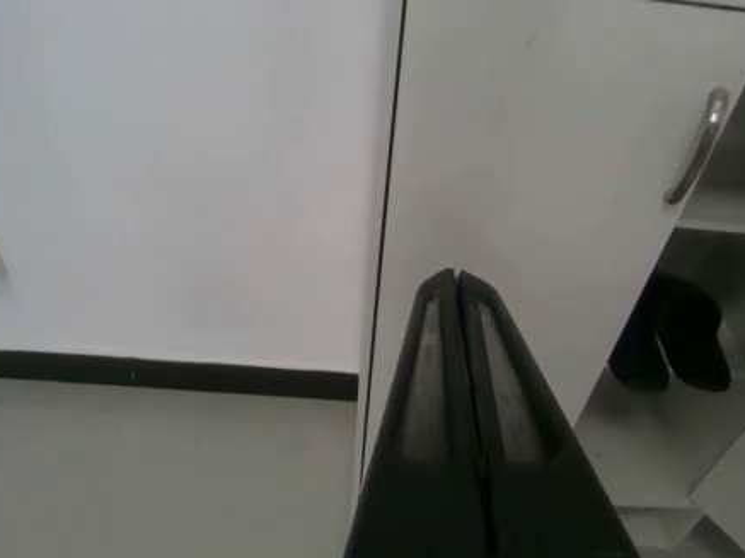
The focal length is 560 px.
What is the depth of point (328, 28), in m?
0.602
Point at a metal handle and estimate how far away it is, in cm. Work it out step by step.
Location: (713, 122)
Endpoints: (674, 204), (725, 89)
Apparent span = sqrt((725 - 674)^2 + (204 - 89)^2) = 126 px
Physical span: about 8.7 cm
Distance from the camera = focal length * physical span / apparent span = 560 * 8.7 / 126 = 38.7 cm
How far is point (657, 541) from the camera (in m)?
0.891
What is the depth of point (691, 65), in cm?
36.9
